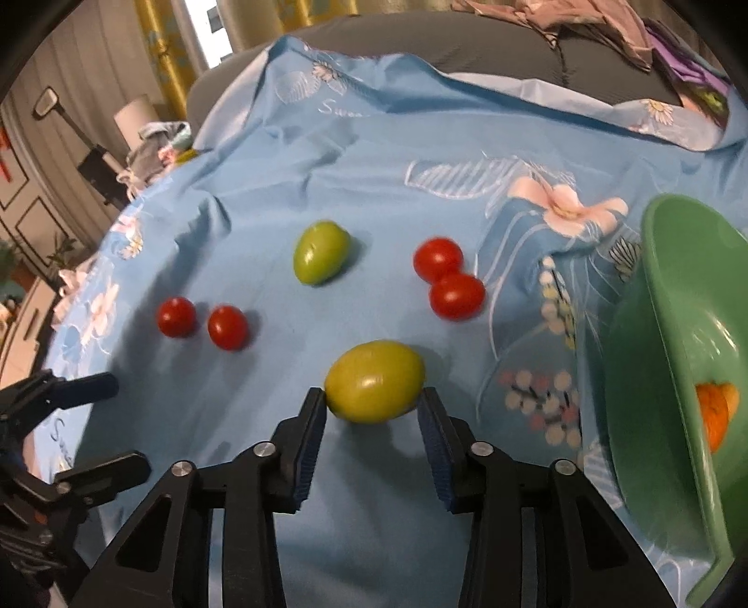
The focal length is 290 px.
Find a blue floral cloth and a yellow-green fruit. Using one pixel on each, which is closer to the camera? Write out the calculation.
Blue floral cloth: pixel (391, 148), depth ≈ 26.8 cm
Yellow-green fruit: pixel (375, 383), depth ≈ 11.2 cm
Compare the depths: 11.2 < 26.8
Closer: yellow-green fruit
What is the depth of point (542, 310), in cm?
11.3
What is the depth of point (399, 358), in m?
0.117
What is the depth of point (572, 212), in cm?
16.6
